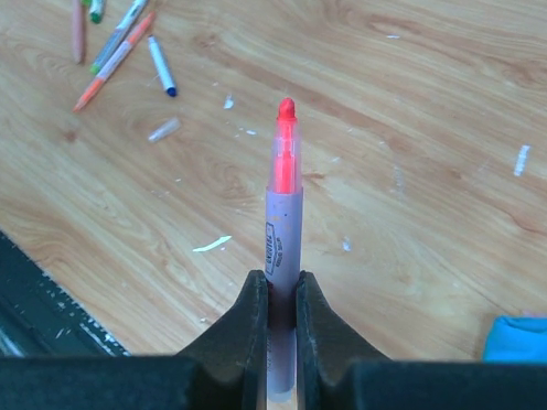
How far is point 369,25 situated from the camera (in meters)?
0.394

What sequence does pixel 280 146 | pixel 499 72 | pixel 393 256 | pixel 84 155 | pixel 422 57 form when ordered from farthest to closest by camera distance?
pixel 84 155
pixel 422 57
pixel 499 72
pixel 393 256
pixel 280 146

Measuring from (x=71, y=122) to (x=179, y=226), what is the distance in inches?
7.28

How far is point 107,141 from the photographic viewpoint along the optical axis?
0.433 meters

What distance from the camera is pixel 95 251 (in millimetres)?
390

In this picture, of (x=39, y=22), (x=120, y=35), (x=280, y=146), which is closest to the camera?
(x=280, y=146)

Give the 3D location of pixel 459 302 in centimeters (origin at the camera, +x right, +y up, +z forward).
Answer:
(12.9, -6.8, 29.0)

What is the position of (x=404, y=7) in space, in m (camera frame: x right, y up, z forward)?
(0.119, 0.179, 0.391)

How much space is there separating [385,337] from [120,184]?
27.4 cm

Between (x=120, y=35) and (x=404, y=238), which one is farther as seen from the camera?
(x=120, y=35)

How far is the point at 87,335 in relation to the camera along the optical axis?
36.3 centimetres

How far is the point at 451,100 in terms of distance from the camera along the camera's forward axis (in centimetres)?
34.5

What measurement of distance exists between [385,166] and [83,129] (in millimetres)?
307

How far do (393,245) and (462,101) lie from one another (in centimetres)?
13.2

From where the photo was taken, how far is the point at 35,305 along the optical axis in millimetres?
388

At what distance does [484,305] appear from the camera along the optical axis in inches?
11.22

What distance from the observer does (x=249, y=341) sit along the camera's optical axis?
0.087 m

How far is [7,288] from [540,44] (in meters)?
0.513

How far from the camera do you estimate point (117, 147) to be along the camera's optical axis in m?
0.427

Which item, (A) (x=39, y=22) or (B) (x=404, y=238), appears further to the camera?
(A) (x=39, y=22)

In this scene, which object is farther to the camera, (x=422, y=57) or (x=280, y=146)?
(x=422, y=57)

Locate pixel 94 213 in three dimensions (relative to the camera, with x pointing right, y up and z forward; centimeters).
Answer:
(-16.7, -0.8, 40.6)

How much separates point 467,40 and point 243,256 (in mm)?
261
